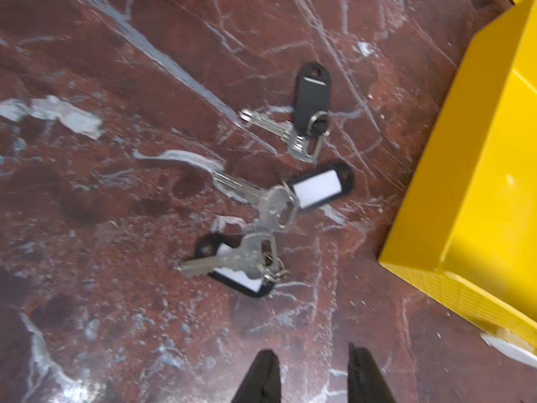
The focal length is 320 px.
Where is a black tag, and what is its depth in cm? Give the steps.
Position in the image: (313, 79)
Edge pixels: (310, 137), (313, 62)
Size in the image = √((313 - 310)² + (137 - 62)²) = 75 px
Physical size ≈ 4.8 cm
Distance from the camera = focal length × physical size / size in the image = 320 × 4.8 / 75 = 20.5 cm
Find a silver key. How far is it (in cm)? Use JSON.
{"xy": [282, 128], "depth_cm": 19.7}
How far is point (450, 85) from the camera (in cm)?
24.7
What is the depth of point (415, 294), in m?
0.216
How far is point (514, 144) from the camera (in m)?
0.256
